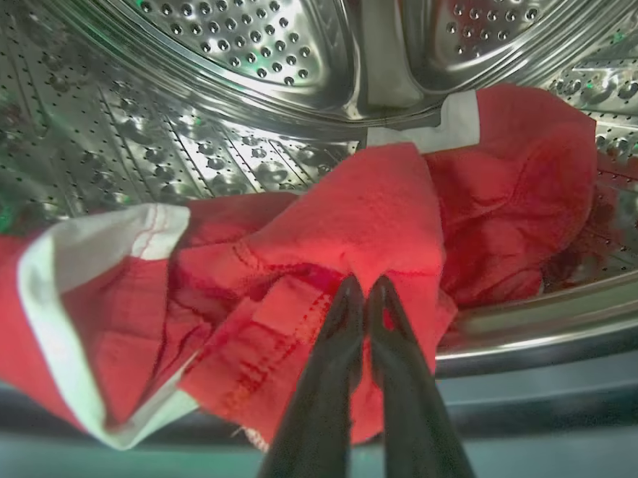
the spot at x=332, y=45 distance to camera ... 0.332 meters
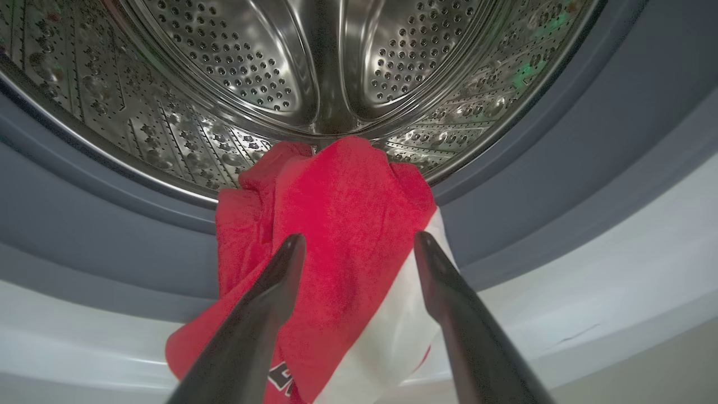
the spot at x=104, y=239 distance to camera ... 0.139 meters
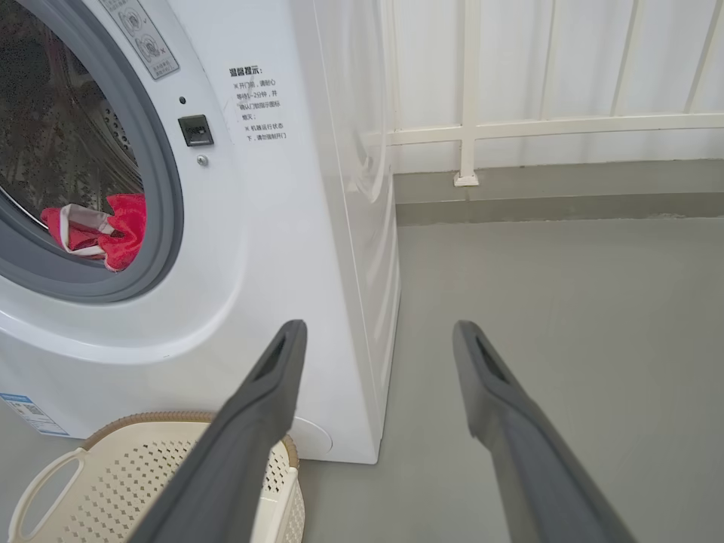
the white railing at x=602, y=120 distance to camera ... 1.082 meters
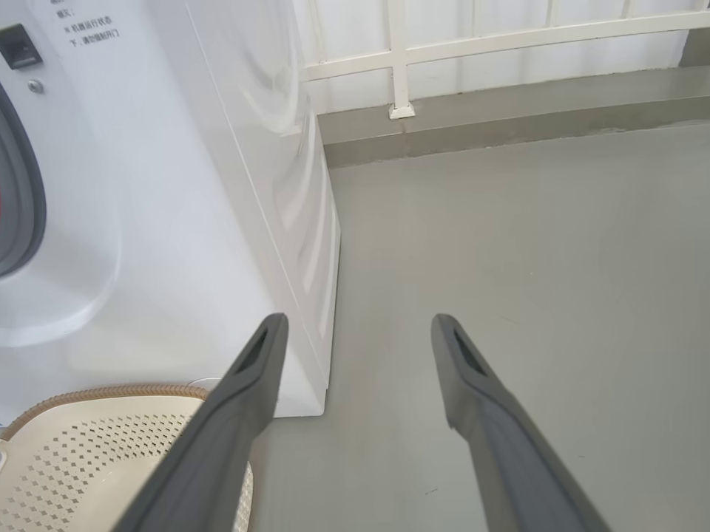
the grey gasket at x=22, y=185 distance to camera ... 0.274 meters
